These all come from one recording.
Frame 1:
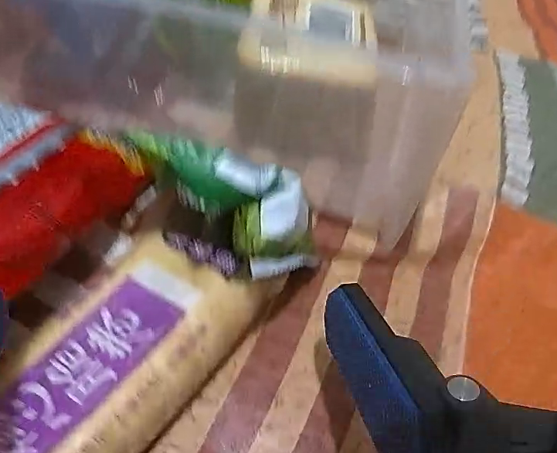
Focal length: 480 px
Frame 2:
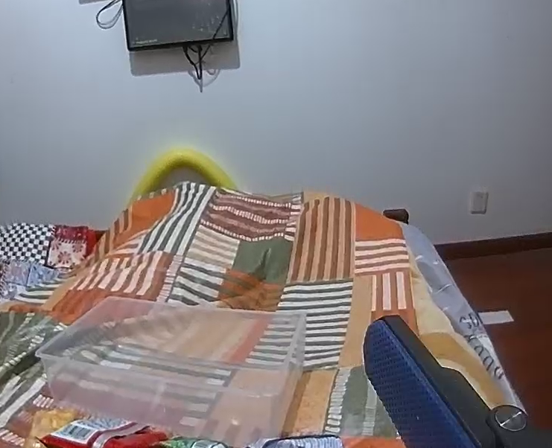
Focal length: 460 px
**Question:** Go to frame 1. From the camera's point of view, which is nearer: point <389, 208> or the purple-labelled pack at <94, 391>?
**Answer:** the purple-labelled pack at <94, 391>

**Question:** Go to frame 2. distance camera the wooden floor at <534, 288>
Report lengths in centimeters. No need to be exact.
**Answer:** 171 cm

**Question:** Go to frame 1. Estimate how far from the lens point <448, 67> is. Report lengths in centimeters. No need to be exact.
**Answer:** 12 cm

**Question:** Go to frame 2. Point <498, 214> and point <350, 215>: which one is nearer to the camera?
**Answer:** point <350, 215>

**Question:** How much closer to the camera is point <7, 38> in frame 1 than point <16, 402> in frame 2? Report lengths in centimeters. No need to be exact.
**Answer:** 28 cm

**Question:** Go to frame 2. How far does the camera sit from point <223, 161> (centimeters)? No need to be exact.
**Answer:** 179 cm

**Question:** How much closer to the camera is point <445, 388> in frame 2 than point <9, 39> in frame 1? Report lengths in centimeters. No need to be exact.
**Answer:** 6 cm

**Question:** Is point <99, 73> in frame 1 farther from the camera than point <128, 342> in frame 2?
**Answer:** no

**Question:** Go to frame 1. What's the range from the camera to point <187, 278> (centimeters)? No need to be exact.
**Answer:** 13 cm

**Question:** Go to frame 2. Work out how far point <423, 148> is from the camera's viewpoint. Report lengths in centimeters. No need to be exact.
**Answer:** 182 cm

